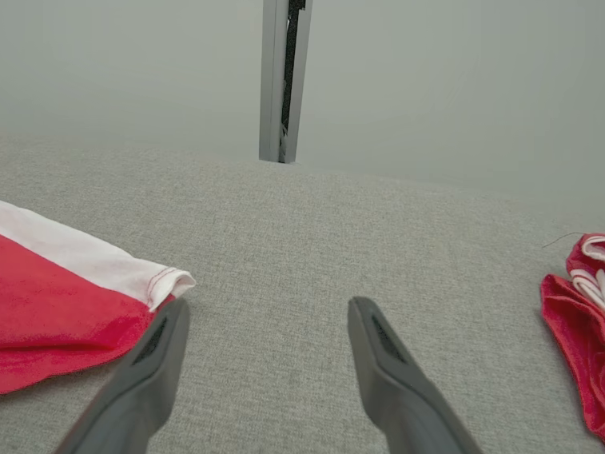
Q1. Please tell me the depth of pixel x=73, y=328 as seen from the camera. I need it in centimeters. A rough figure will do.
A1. 17 centimeters

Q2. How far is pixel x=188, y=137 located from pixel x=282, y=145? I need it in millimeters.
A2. 164 millimeters

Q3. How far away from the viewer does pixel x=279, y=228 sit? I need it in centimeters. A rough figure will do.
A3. 28 centimeters

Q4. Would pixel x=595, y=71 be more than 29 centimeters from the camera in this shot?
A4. yes

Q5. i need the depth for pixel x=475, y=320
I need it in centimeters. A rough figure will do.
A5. 23 centimeters

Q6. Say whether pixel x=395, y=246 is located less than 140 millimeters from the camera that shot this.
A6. no

